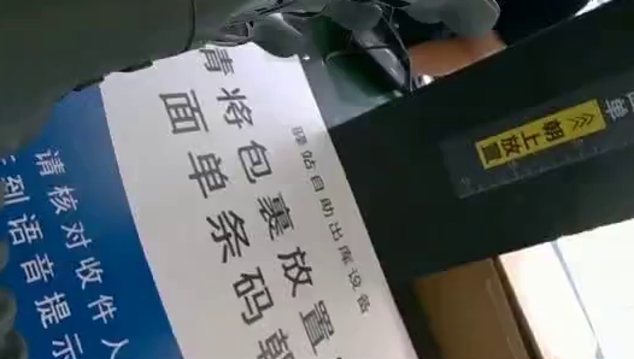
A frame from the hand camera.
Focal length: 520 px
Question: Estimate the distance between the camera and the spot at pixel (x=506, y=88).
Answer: 36.7 cm

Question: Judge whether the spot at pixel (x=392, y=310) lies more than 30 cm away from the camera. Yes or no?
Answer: yes

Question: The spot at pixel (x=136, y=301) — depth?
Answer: 26.1 cm

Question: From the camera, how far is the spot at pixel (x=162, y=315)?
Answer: 27.0 cm

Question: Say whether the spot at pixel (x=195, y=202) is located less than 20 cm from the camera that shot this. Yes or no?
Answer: no

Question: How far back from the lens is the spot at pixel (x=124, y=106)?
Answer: 29.5 cm

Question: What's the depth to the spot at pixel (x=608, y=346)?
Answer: 330.0 cm

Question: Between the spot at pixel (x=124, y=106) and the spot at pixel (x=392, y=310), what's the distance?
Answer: 27.9 cm

